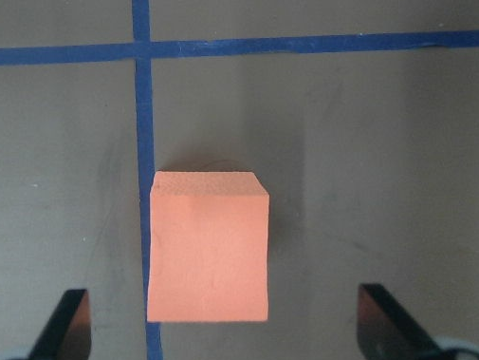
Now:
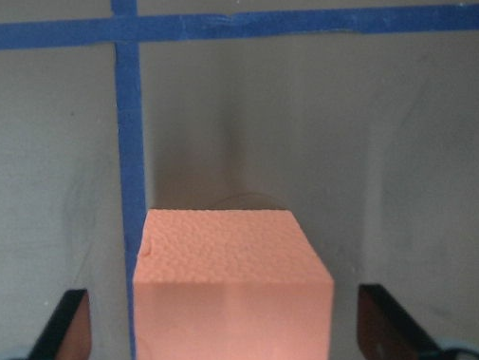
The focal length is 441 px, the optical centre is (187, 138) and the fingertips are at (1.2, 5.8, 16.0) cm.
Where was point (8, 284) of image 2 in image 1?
[58, 224]
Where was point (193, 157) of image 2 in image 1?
[187, 136]
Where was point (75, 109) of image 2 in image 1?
[108, 103]
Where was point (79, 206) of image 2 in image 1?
[109, 169]
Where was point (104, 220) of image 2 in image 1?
[126, 179]
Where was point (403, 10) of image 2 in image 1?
[323, 38]
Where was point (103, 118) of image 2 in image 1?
[126, 108]
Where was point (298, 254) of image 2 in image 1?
[252, 187]
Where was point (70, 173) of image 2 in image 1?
[103, 146]
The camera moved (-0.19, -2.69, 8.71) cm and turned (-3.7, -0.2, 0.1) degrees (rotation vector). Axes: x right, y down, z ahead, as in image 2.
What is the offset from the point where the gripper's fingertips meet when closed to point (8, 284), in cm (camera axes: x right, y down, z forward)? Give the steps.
Match in image 1: (58, 224)
Lens distortion: small
Without the rotation = (58, 224) rotated by (3.7, 0.2, -0.1) degrees = (61, 195)
Disparity in y = 195 − 284 = -89 px
Pixels from centre = 195 − 138 = 57 px
Depth = (focal length × move down − pixels from centre × move ahead) / disparity = (441 × (-2.69) − 57 × 8.71) / (-89) = (-1186.29 − 496.47) / (-89) = -1682.76 / (-89) = 18.9 cm
Right of the camera = (x − centre x) × depth / focal length = (8 − 187) × 18.9 / 441 = -7.7 cm
Down from the camera = (y − centre y) × depth / focal length = (284 − 138) × 18.9 / 441 = 6.3 cm
From the fingertips = (right, down, depth) − fingertips = (-7.7, 6.3, 18.9) − (1.2, 5.8, 16.0) = (-8.9, 0.5, 2.9) cm
Is that point where the fingertips would close? no
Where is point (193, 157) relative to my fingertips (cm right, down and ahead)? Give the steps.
Match in image 1: (187, 136)
Lens distortion: small
Without the rotation = (187, 136) rotated by (3.7, 0.2, -0.1) degrees = (189, 107)
Disparity in y = 107 − 157 = -50 px
Pixels from centre = 107 − 138 = -31 px
Depth = (focal length × move down − pixels from centre × move ahead) / disparity = (441 × (-2.69) − (-31) × 8.71) / (-50) = (-1186.29 − (-270.01)) / (-50) = -916.28 / (-50) = 18.3 cm
Right of the camera = (x − centre x) × depth / focal length = (193 − 187) × 18.3 / 441 = 0.2 cm
Down from the camera = (y − centre y) × depth / focal length = (157 − 138) × 18.3 / 441 = 0.8 cm
From the fingertips = (right, down, depth) − fingertips = (0.2, 0.8, 18.3) − (1.2, 5.8, 16.0) = (-1.0, -5.0, 2.3) cm
Is that point where the fingertips would close? no
